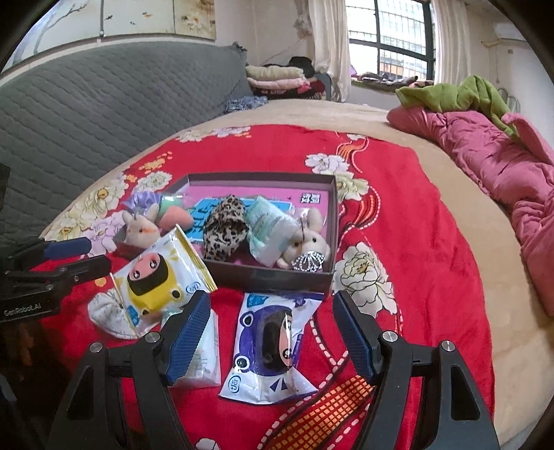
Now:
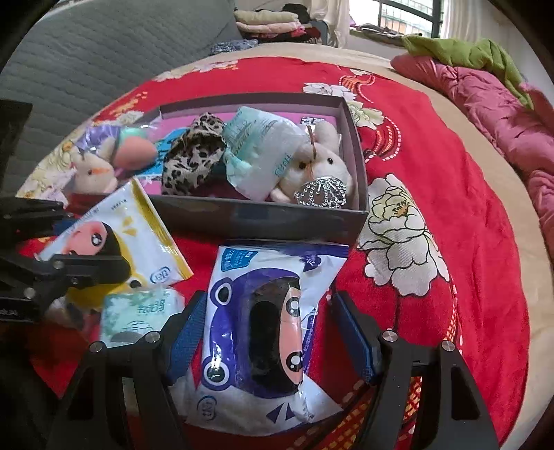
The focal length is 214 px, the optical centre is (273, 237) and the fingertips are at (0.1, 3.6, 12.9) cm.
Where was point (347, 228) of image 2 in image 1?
[322, 283]
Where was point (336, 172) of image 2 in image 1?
[318, 247]
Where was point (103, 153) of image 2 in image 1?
[150, 216]
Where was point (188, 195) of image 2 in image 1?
[224, 260]
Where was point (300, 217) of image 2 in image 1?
[293, 277]
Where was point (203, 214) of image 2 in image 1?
[235, 274]
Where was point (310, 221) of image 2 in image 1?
[299, 279]
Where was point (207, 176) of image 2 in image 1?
[236, 248]
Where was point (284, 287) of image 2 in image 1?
[283, 315]
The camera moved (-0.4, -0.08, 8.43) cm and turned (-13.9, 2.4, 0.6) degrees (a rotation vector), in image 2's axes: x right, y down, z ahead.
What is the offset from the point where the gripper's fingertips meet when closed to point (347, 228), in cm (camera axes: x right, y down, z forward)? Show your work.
In image 1: (322, 283)
Lens distortion: small
Without the rotation = (322, 283) rotated by (13.9, -2.4, -0.6) degrees = (312, 230)
Shift in x = 312 - 347 = -35 px
Pixels from centre = 312 - 273 = 39 px
Depth = (focal length * move right - pixels from centre * move ahead) / shift = (214 * (-0.4) - 39 * 8.43) / (-35) = (-85.6 - 328.77) / (-35) = -414.37 / (-35) = 11.8 cm
Right of the camera: about 4.3 cm
Down from the camera: about -0.5 cm
Offset = (right, down, depth) - fingertips = (4.3, -0.5, 11.8) - (0.1, 3.6, 12.9) = (4.2, -4.1, -1.1) cm
Is that point where the fingertips would close? no
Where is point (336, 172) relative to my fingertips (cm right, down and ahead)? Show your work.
In image 1: (318, 247)
Lens distortion: too large to triangulate
Depth by eye: about 12.5 cm
Right of the camera: about 3.9 cm
Down from the camera: about -4.0 cm
Offset = (right, down, depth) - fingertips = (3.9, -4.0, 12.5) - (0.1, 3.6, 12.9) = (3.8, -7.6, -0.4) cm
Is that point where the fingertips would close? no
